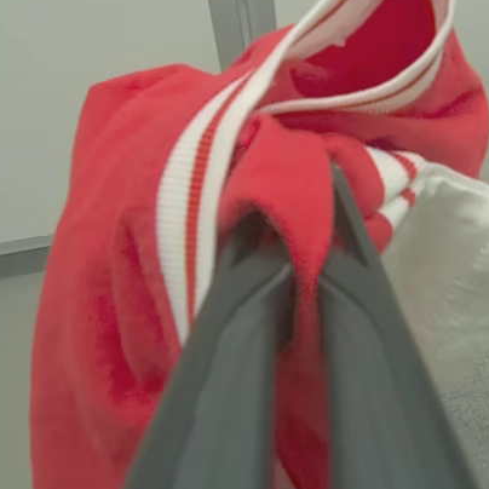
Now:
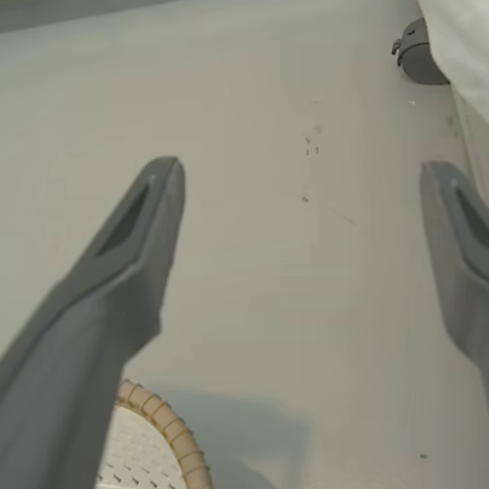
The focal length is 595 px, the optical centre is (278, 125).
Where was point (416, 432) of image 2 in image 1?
out of view
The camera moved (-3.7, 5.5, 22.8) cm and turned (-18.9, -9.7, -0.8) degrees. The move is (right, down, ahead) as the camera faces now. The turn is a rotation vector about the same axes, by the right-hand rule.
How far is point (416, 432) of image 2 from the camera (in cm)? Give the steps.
In image 1: out of view, so can't triangulate
Depth by eye ≈ 36.5 cm
